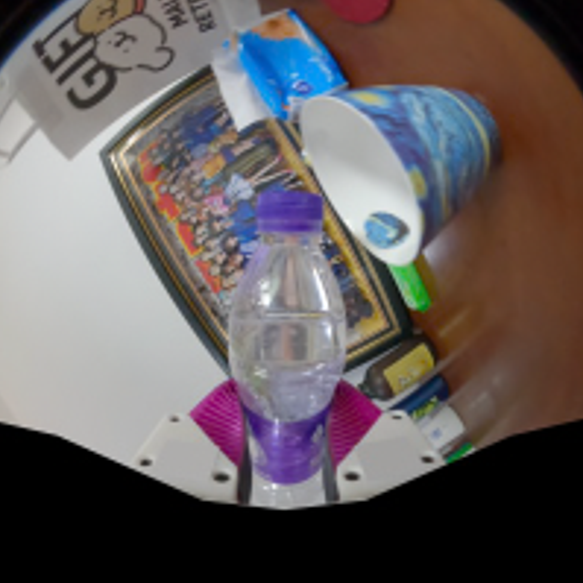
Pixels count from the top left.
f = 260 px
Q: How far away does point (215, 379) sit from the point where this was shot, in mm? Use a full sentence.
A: Point (215, 379) is at a depth of 523 mm.
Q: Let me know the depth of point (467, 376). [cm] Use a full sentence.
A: The distance between the lens and point (467, 376) is 30.0 cm.
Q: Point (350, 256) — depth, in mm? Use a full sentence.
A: In camera coordinates, point (350, 256) has a depth of 401 mm.
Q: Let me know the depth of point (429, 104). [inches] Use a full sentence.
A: The distance from the camera to point (429, 104) is 2.9 in.
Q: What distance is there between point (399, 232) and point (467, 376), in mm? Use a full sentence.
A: Measured point to point, point (399, 232) and point (467, 376) are 308 mm apart.
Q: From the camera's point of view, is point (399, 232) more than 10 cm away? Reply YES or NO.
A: YES
